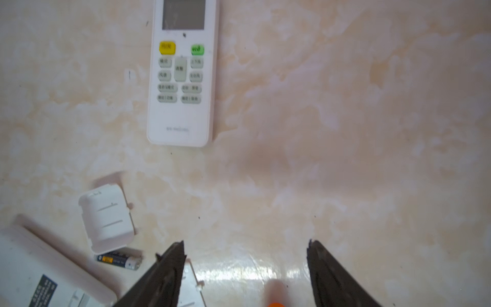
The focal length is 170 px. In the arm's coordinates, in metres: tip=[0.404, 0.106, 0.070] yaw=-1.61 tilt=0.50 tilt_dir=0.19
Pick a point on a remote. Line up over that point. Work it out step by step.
Remote: pixel (185, 36)
Where the gripper would land: (250, 215)
Offset right in the picture ≈ -0.053 m
Offset up in the picture ≈ 0.142 m
Picture right, in the arm's axes = (cos(yaw), sin(yaw)) = (cos(-1.61), sin(-1.61)) = (-0.039, -0.999)
Picture up, in the arm's axes = (-sin(yaw), cos(yaw)) = (0.999, -0.039)
Move = offset right · picture right + offset up · picture up = -0.053 · (-0.039, -0.999) + 0.142 · (0.999, -0.039) = (0.144, 0.047) m
Goal = tip + move = (0.404, 0.106) + (0.144, 0.047) = (0.548, 0.153) m
Length of the move = √(0.144² + 0.047²) = 0.151 m
Lined up already (within 0.02 m)? 0.151 ≥ 0.02, so no
